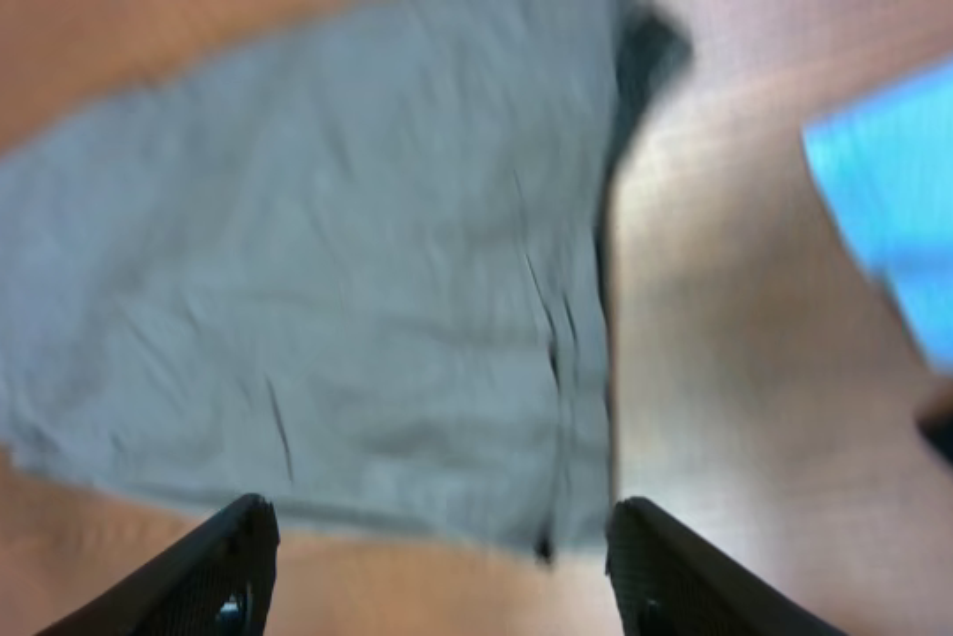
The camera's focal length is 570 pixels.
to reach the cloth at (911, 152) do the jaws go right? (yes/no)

Yes

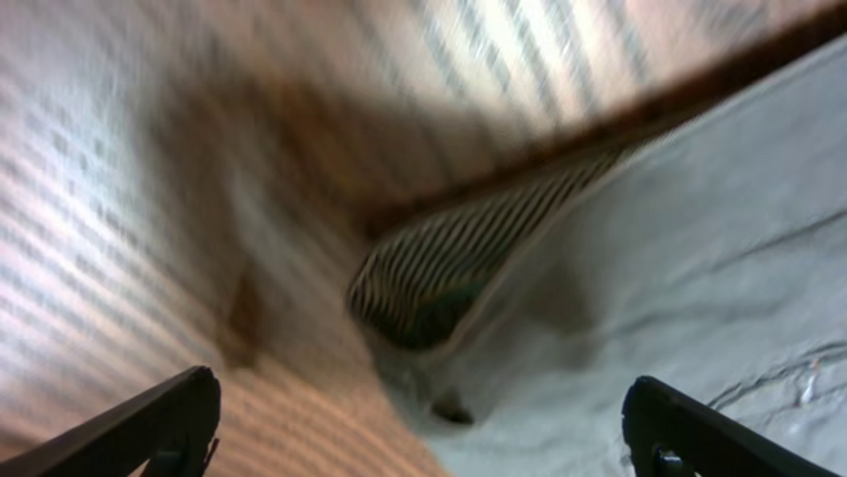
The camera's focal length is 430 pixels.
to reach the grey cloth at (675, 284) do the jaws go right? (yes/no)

Yes

